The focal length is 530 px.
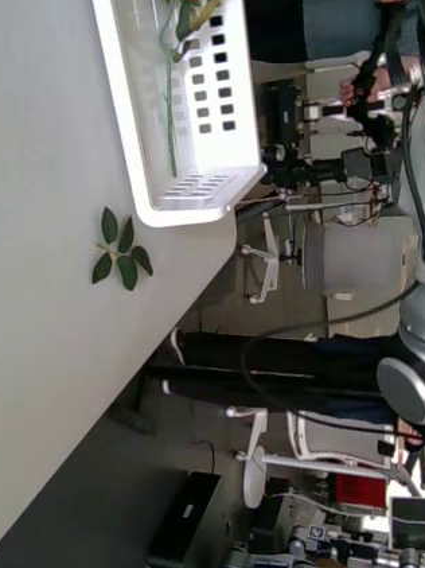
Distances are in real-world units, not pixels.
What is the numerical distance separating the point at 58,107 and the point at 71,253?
0.152 m

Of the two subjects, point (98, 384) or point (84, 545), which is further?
point (84, 545)

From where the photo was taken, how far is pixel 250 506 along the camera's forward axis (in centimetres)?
342.4

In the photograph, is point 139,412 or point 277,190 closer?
point 277,190

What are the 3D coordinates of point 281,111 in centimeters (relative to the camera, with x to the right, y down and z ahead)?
(59.5, -149.4, 462.9)

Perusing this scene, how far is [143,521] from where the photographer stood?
2.213 m

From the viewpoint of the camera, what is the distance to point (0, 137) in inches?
18.30

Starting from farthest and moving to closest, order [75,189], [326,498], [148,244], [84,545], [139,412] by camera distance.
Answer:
[326,498] → [139,412] → [84,545] → [148,244] → [75,189]

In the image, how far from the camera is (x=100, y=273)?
615mm

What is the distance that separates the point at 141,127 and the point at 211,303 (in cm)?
238.9

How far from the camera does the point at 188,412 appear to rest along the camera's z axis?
2.680 m

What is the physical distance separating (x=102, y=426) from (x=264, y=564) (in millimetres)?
1304

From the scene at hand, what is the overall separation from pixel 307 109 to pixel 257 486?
10.607 feet

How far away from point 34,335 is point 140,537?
1.974m

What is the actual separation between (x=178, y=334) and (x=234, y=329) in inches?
34.20

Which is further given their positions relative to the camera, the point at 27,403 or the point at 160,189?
the point at 160,189

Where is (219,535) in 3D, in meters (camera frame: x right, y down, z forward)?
(0.038, 1.314, 2.709)

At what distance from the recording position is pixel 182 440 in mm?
2588

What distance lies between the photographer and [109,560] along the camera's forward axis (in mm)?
1958

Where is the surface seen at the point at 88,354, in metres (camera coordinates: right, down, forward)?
(-0.142, 0.081, 0.594)

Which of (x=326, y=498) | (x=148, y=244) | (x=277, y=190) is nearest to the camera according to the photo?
(x=148, y=244)

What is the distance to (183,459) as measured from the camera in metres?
2.603

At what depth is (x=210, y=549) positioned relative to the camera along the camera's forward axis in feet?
8.373
